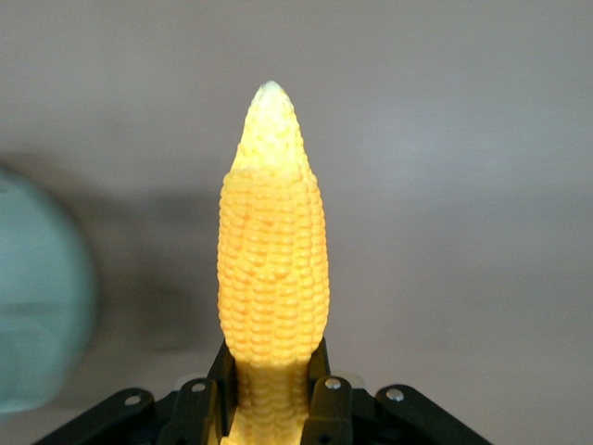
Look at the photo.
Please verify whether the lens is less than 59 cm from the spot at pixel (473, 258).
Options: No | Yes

Yes

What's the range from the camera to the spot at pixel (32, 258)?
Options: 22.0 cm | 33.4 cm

33.4 cm

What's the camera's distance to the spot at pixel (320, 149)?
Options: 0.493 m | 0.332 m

0.332 m

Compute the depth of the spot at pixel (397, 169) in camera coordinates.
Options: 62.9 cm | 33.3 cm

33.3 cm

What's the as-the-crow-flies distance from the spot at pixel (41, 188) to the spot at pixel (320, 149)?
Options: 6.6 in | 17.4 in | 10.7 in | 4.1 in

10.7 in

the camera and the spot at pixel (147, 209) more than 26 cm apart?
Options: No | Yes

Yes

